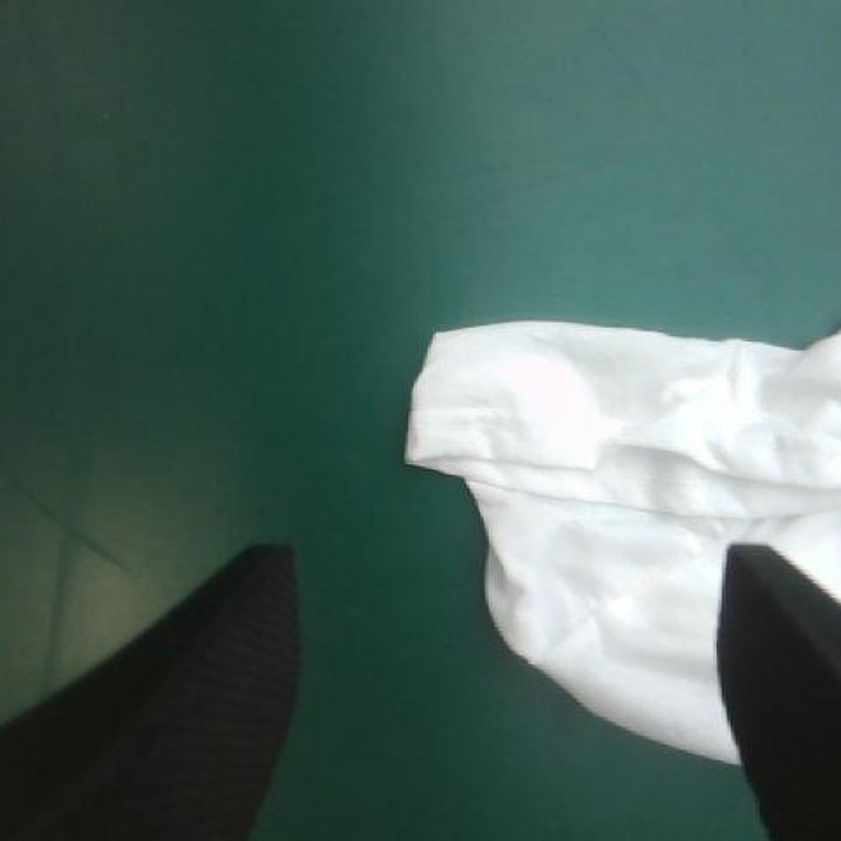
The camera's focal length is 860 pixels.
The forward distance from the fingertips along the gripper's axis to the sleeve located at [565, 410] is twenty centimetres.
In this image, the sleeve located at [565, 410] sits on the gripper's right.
